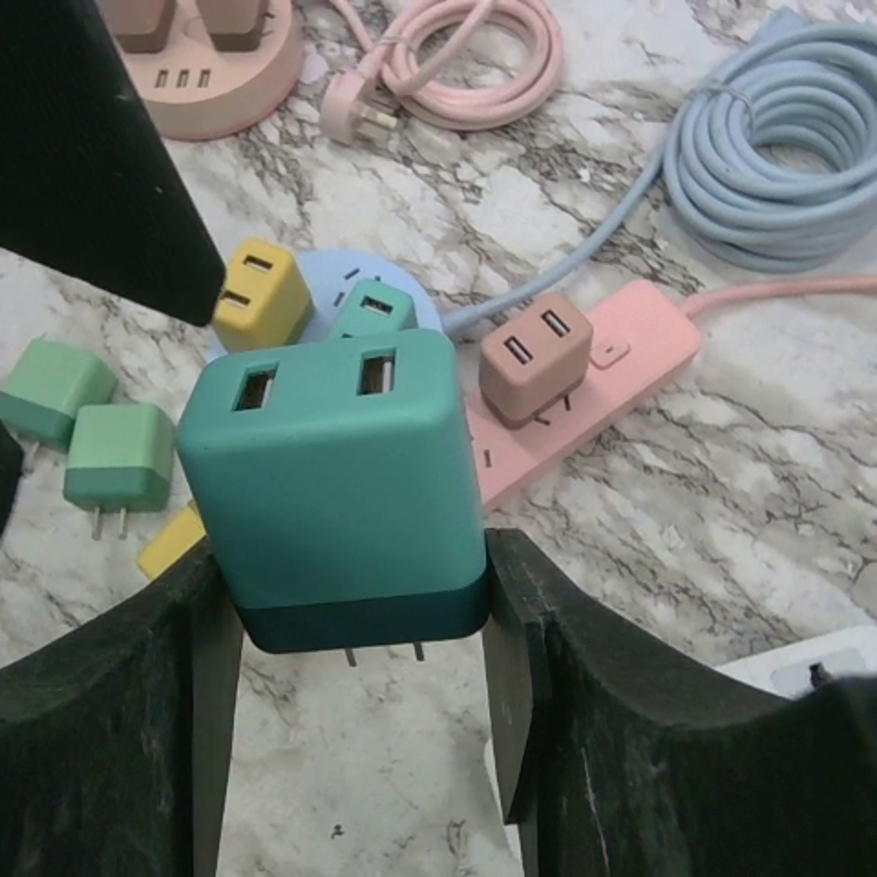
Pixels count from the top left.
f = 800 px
Question: Explaining to a person looking back at the camera: is the teal cube located at x=126, y=437 on their right or left relative to the teal plug located at x=326, y=455?
Answer: right

Question: Which side of the frame should the arm head for if it wants to avoid the white power strip located at x=793, y=667: right or left?
Answer: left

Question: To get the teal cube located at x=126, y=437 closer to the gripper, should someone slide it right or left in the camera image?
Answer: right

Question: Would a block dropped immediately to the image-right of the white power strip located at x=793, y=667 crowd the space between the white power strip located at x=793, y=667 and the pink power strip located at x=642, y=333?
Answer: no

Question: If this photo were converted to a disparity image with closer points shown lighter, which would be darker, the teal cube located at x=126, y=437 or the teal plug located at x=326, y=455?
Answer: the teal cube

Question: If a caption for this image read 'the round blue socket hub located at x=320, y=269 is on the right, the pink power strip located at x=642, y=333 is on the left', would the caption contain an error?
Answer: yes

